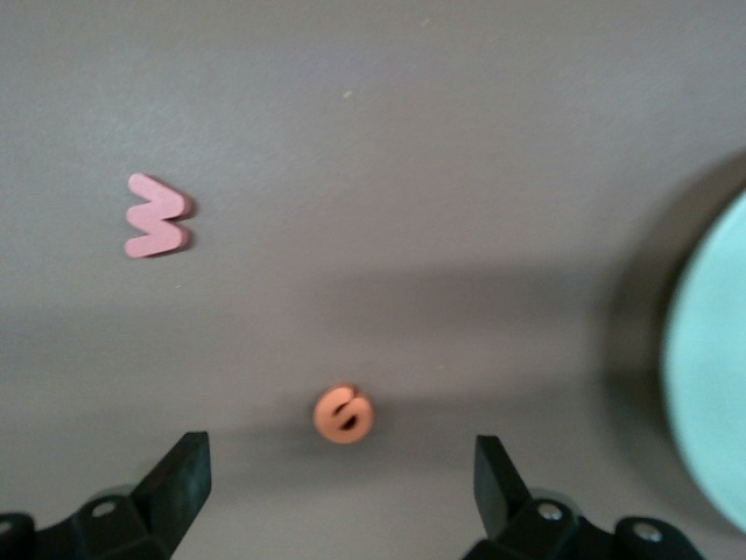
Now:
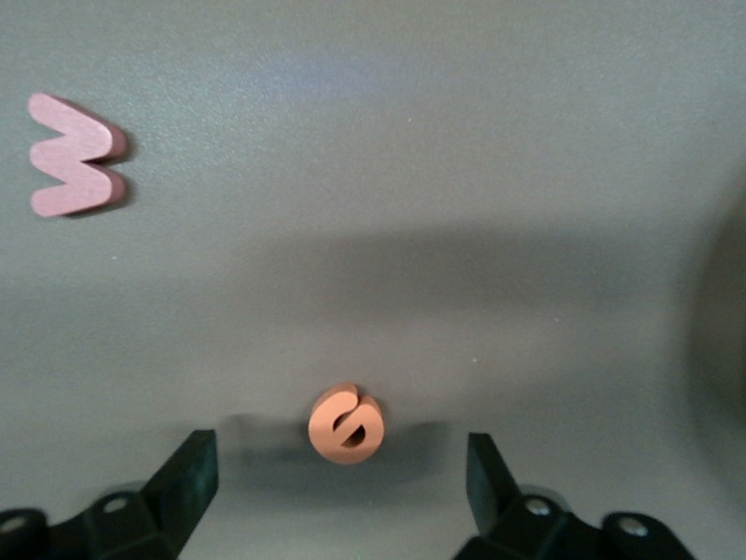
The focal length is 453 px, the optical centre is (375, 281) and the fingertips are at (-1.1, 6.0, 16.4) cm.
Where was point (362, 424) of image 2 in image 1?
[355, 413]
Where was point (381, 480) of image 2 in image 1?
[368, 456]
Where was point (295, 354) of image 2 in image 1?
[306, 359]
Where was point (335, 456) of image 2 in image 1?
[332, 437]
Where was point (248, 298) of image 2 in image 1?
[273, 318]
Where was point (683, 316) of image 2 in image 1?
[598, 335]
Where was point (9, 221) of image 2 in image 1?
[106, 259]
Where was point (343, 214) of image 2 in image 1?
[345, 258]
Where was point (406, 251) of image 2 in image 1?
[393, 285]
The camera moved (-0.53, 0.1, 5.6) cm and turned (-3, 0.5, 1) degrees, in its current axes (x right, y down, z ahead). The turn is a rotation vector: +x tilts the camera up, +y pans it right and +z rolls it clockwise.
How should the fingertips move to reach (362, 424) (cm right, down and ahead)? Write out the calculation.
Same point in image 1: (355, 413)
Lens distortion: small
Without the rotation = (355, 413) rotated by (3, -0.5, -1) degrees = (353, 388)
Disparity in y = 388 − 424 = -36 px
Pixels from centre = 388 − 281 = 107 px
Depth = (focal length × move down − pixels from centre × move ahead) / disparity = (453 × 0.1 − 107 × 5.6) / (-36) = (45.3 − 599.2) / (-36) = -553.9 / (-36) = 15.4 cm
Right of the camera = (x − centre x) × depth / focal length = (362 − 375) × 15.4 / 453 = -0.4 cm
Down from the camera = (y − centre y) × depth / focal length = (424 − 281) × 15.4 / 453 = 4.9 cm
Offset = (right, down, depth) − fingertips = (-0.4, 4.9, 15.4) − (-1.1, 6.0, 16.4) = (0.7, -1.1, -1.0) cm
Between the fingers? maybe
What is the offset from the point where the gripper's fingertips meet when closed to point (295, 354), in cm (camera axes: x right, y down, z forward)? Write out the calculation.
Same point in image 1: (306, 359)
Lens distortion: small
Without the rotation = (306, 359) rotated by (3, -0.5, -1) degrees = (304, 336)
Disparity in y = 336 − 354 = -18 px
Pixels from centre = 336 − 281 = 55 px
Depth = (focal length × move down − pixels from centre × move ahead) / disparity = (453 × 0.1 − 55 × 5.6) / (-18) = (45.3 − 308) / (-18) = -262.7 / (-18) = 14.6 cm
Right of the camera = (x − centre x) × depth / focal length = (295 − 375) × 14.6 / 453 = -2.6 cm
Down from the camera = (y − centre y) × depth / focal length = (354 − 281) × 14.6 / 453 = 2.4 cm
Offset = (right, down, depth) − fingertips = (-2.6, 2.4, 14.6) − (-1.1, 6.0, 16.4) = (-1.5, -3.6, -1.8) cm
Between the fingers? no
